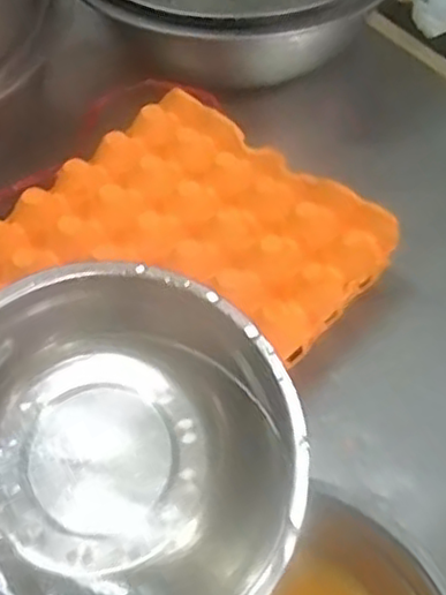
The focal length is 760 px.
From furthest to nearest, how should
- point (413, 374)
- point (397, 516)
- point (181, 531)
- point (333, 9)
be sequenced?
point (333, 9) > point (413, 374) > point (397, 516) > point (181, 531)

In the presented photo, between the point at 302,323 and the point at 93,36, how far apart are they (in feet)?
1.931

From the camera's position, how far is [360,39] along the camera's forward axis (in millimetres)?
943

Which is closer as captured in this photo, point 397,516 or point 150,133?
point 397,516

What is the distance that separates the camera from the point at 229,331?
0.487 m

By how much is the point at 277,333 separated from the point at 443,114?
427 mm

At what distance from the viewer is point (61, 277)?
0.465m

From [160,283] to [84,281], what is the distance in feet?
0.156

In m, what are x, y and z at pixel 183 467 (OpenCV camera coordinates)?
(-0.025, 0.110, 0.498)

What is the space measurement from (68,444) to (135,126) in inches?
15.05

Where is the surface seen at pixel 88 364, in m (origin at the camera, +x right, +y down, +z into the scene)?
(-0.089, 0.044, 0.503)

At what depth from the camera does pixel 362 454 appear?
0.640m

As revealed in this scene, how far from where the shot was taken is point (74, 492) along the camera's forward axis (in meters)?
0.490

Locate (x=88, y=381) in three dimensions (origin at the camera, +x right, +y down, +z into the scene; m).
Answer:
(-0.089, 0.055, 0.504)

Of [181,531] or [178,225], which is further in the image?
[178,225]

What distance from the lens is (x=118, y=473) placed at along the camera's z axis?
0.496 meters

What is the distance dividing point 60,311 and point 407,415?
1.101 ft

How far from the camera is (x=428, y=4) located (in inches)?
81.06

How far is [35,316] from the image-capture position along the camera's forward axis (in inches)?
18.61

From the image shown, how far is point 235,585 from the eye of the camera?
1.413 feet

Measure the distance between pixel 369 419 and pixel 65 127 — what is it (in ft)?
1.499

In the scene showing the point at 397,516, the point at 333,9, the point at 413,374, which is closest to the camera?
the point at 397,516
